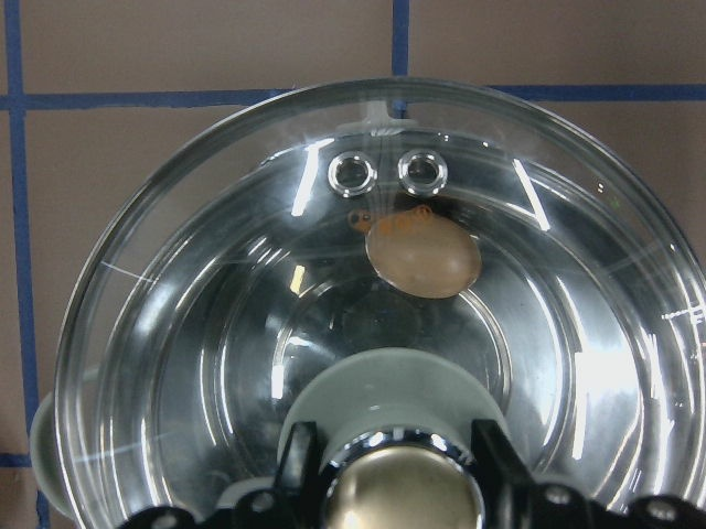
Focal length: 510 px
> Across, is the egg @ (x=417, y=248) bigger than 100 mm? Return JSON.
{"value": false}
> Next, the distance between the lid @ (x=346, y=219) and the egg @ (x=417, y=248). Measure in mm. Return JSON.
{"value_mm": 39}
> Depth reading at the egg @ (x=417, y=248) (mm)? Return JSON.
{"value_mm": 250}
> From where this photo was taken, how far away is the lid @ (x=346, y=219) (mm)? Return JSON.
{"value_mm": 238}
